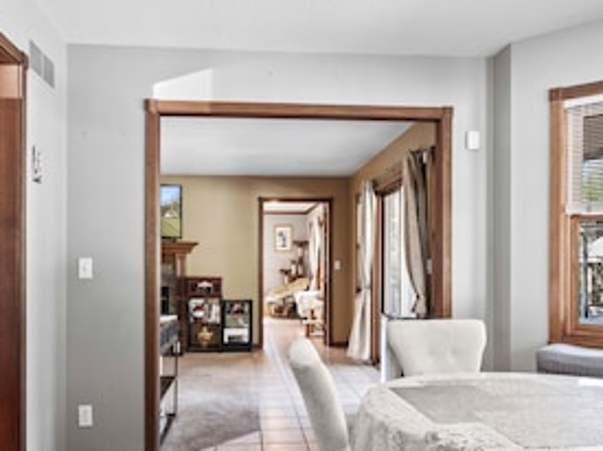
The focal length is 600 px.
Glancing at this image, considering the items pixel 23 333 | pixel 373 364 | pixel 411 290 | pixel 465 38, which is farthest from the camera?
pixel 373 364

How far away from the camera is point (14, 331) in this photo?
8.53 feet

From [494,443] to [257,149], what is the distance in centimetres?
506

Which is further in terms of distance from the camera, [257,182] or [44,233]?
[257,182]

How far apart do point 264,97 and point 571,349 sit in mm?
2088

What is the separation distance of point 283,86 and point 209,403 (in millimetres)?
2727

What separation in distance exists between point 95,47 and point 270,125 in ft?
6.97

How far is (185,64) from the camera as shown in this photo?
134 inches

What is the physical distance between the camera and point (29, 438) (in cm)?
269

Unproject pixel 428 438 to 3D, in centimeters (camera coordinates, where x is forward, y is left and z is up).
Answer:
(154, -34, -57)

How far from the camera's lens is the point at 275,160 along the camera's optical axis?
6.93 meters

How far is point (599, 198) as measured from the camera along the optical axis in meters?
3.05

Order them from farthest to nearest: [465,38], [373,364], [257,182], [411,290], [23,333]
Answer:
[257,182]
[373,364]
[411,290]
[465,38]
[23,333]

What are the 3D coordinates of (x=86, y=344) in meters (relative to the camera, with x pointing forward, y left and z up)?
(3.23, 1.17, -0.66)

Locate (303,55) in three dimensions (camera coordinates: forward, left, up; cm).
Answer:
(346, -1, 95)

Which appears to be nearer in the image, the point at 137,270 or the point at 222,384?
the point at 137,270

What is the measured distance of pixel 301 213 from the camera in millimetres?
12021

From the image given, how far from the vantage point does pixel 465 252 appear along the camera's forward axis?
3441mm

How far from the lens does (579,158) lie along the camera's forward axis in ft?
10.3

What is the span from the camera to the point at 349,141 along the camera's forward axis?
19.3ft

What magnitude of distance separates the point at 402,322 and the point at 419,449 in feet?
3.93

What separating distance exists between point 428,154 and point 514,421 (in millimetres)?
3313

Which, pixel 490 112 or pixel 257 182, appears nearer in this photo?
pixel 490 112
